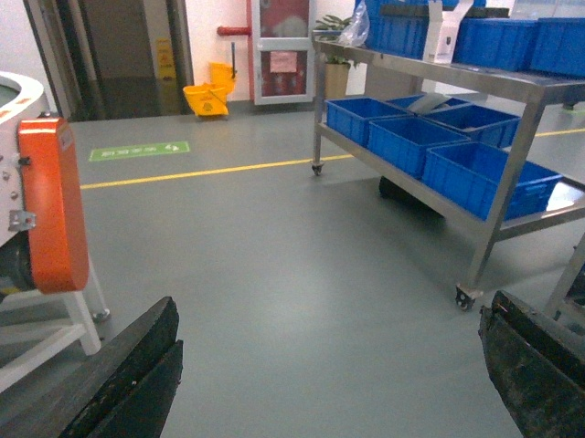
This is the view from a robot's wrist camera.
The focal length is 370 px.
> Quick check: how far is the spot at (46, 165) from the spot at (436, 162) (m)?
1.40 metres
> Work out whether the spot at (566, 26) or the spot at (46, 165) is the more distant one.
The spot at (566, 26)
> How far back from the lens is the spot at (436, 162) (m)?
1.60 metres
